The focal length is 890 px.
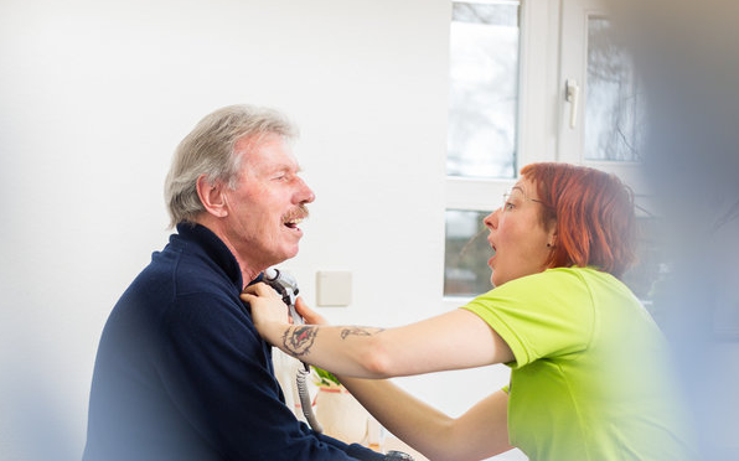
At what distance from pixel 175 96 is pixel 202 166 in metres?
0.42

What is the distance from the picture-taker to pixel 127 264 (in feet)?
5.98

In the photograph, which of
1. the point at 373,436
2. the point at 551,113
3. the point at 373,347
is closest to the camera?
the point at 373,347

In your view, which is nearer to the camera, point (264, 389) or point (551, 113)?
point (264, 389)

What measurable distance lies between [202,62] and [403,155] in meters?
0.56

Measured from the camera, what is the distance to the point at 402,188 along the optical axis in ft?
7.24

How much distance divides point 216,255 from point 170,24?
642 mm

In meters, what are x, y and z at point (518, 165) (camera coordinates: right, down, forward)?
(0.46, -0.20, 2.78)

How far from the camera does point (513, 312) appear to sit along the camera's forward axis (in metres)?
1.15

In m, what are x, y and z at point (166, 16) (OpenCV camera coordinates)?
(-0.40, -0.43, 1.77)

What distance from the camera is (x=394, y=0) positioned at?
2.04 metres

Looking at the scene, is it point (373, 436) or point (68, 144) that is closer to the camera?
point (68, 144)

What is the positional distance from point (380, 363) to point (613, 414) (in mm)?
752

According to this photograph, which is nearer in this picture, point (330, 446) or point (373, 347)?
point (373, 347)

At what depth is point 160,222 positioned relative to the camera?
6.18ft

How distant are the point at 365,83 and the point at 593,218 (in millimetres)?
896

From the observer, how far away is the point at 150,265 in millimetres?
1394

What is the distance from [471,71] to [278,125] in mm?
1361

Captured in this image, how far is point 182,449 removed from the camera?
1.32m

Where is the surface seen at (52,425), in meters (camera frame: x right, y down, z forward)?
(-0.08, 0.05, 0.23)

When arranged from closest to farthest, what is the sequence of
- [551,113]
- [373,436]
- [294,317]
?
[294,317], [373,436], [551,113]

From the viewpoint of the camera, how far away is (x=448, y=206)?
267 centimetres

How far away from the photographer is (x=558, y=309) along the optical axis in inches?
47.0
